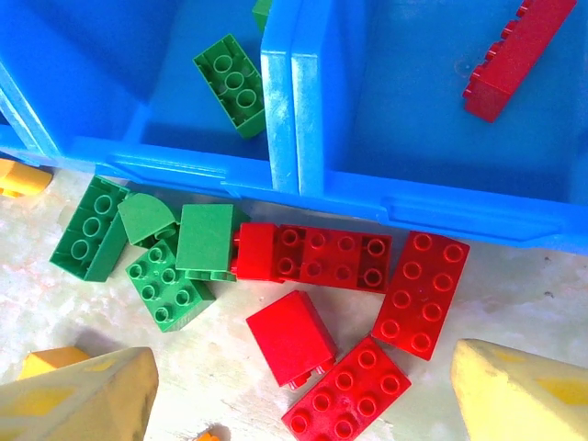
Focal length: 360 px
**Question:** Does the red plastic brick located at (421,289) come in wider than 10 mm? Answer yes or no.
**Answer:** Yes.

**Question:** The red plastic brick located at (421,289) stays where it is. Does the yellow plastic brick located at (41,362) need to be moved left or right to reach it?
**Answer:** Right.

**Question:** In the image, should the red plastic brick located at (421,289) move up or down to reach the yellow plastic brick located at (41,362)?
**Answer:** Down.

